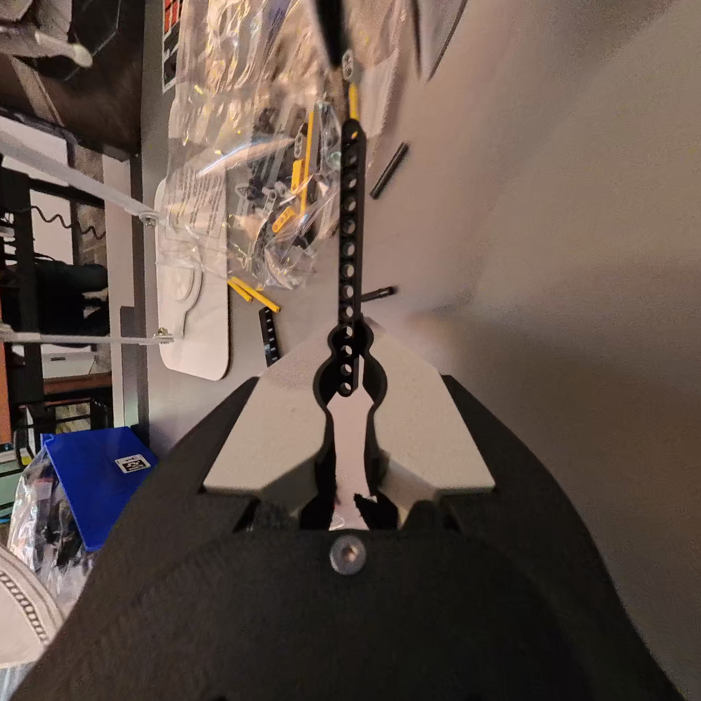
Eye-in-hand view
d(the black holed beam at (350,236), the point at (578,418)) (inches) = 5
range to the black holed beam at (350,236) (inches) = 5
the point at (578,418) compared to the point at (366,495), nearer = point at (578,418)
